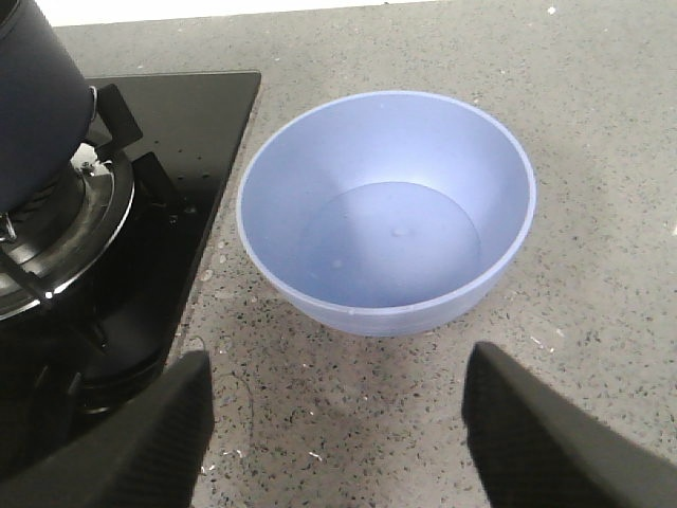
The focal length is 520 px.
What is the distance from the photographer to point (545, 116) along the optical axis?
37.9 cm

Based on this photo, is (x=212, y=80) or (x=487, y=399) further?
(x=212, y=80)

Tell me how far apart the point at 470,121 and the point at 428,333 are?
0.395 feet

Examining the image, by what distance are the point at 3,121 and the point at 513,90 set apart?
1.109ft

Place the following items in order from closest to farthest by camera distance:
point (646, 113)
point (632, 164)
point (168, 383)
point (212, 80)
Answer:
point (168, 383)
point (632, 164)
point (646, 113)
point (212, 80)

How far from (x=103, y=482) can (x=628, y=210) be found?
33.1cm

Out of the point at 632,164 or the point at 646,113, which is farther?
the point at 646,113

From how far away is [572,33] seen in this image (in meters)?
0.434

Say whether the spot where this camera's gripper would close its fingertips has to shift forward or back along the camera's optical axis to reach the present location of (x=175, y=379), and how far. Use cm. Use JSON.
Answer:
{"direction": "back", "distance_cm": 2.1}

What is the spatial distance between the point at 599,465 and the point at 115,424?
0.071 m

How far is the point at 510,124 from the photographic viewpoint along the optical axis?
1.247 ft

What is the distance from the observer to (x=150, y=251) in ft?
1.144

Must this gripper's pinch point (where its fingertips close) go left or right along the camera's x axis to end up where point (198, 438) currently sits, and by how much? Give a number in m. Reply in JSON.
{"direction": "left", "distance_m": 0.029}

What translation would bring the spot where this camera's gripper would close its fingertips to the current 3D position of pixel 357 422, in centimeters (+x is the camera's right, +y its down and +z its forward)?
(0.7, 6.0, 14.8)

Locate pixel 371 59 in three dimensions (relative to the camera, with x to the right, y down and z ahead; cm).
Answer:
(2.5, -15.9, 45.1)

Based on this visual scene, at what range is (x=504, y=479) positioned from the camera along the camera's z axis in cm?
9.4

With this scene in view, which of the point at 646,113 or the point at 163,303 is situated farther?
the point at 646,113

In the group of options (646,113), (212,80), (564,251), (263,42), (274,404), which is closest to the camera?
(274,404)

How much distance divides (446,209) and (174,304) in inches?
7.03

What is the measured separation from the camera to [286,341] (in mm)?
298

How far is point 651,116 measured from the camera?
14.39 inches

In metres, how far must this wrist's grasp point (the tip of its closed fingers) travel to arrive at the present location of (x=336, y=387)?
0.166

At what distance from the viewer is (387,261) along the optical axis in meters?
0.310

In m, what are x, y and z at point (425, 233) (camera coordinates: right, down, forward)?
(0.051, -0.006, 0.316)

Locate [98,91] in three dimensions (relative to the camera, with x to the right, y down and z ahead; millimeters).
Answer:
(-166, -103, 355)

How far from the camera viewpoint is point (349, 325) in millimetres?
235

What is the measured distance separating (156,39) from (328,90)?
0.680ft
